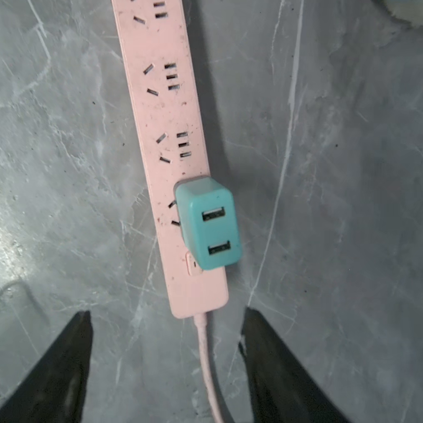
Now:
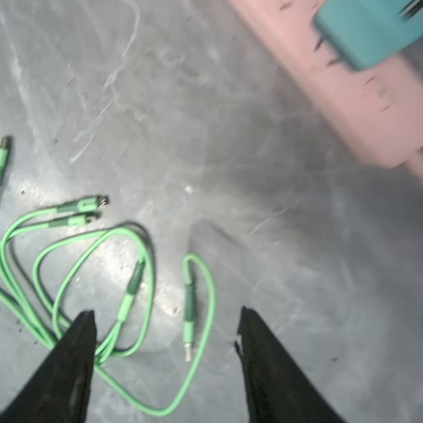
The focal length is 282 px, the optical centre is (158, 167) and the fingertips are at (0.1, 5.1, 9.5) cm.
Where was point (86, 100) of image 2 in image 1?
out of view
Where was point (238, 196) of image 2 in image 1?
[63, 276]
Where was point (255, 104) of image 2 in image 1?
[113, 208]
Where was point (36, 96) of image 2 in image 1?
out of view
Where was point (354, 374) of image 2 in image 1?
out of view
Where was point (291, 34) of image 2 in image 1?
[156, 183]
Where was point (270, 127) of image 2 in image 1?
[116, 233]
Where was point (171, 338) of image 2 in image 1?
out of view
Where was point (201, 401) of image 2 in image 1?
out of view
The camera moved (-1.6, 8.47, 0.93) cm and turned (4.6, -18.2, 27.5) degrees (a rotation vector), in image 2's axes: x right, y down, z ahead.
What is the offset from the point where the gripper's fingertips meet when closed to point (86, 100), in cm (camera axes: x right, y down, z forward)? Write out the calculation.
Same point in image 1: out of view, so can't triangulate
Estimated depth: about 22.0 cm
Right of the camera: about -5.7 cm
Down from the camera: about -4.9 cm
Offset = (right, down, depth) - fingertips = (-5.7, -4.9, 22.0) - (0.1, 5.1, 9.5) = (-5.8, -10.0, 12.5) cm
Between the fingers? no
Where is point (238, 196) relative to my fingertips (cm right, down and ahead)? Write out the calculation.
Same point in image 1: (63, 276)
Lens distortion: small
With the camera's turn undone = (63, 276) rotated by (-4.6, 18.2, -27.5) degrees = (217, 310)
Shift in y = 310 - 196 = 114 px
Pixels from centre = 310 - 167 = 143 px
Depth = (focal length * move down - pixels from centre * move ahead) / shift = (282 * 8.47 - 143 * 0.93) / 114 = (2388.54 - 132.99) / 114 = 2255.55 / 114 = 19.8 cm
Right of the camera = (x - centre x) * depth / focal length = (238 - 158) * 19.8 / 282 = 5.6 cm
Down from the camera = (y - centre y) * depth / focal length = (196 - 167) * 19.8 / 282 = 2.0 cm
Offset = (right, down, depth) - fingertips = (5.6, 2.0, 19.8) - (0.1, 5.1, 9.5) = (5.5, -3.1, 10.3) cm
Between the fingers? no
